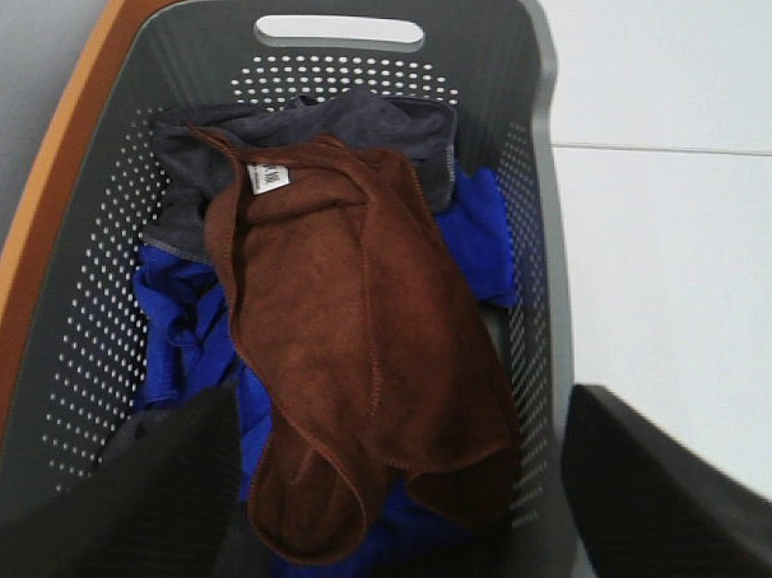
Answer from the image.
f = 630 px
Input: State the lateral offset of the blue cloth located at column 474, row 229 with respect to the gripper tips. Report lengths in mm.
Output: right: 57 mm
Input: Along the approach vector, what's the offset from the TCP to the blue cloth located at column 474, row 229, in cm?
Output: 31.9 cm
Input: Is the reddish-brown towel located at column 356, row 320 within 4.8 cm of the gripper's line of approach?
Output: nope
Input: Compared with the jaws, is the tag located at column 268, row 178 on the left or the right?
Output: left
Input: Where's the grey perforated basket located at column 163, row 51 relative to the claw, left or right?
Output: left
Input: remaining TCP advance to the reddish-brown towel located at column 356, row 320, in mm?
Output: 216 mm
